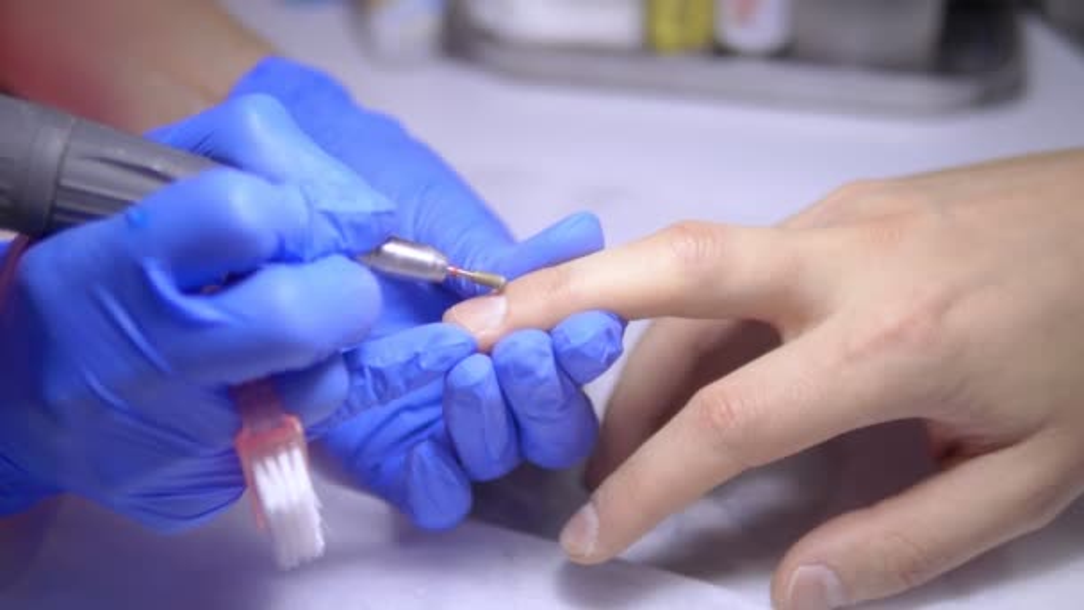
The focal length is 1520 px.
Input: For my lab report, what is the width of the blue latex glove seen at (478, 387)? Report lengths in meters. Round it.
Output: ~0.11 meters
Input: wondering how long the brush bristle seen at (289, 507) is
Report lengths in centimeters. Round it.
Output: ~2 centimeters
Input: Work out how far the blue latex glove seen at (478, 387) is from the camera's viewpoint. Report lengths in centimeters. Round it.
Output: ~33 centimeters
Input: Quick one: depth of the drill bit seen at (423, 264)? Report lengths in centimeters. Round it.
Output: ~33 centimeters
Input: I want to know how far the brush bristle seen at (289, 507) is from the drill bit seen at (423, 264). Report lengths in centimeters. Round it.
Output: ~6 centimeters
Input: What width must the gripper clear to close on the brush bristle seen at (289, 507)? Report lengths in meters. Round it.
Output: ~0.01 meters
